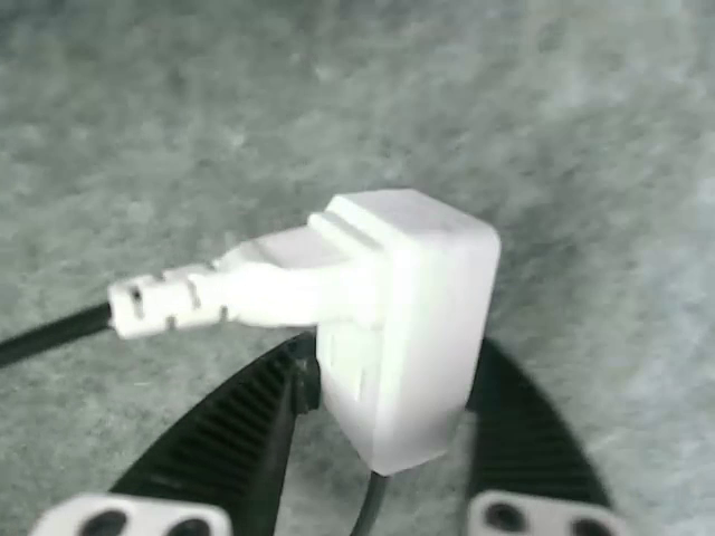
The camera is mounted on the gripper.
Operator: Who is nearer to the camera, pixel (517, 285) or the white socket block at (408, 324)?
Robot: The white socket block at (408, 324).
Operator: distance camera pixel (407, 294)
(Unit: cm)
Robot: The camera is 7.9 cm from pixel (407, 294).
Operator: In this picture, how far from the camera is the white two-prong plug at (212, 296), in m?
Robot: Its depth is about 0.080 m.
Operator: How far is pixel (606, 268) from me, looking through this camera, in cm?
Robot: Pixel (606, 268) sits about 11.3 cm away.
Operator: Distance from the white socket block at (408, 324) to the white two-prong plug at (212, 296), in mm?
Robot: Close to 32 mm.
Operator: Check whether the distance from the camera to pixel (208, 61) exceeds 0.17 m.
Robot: nope
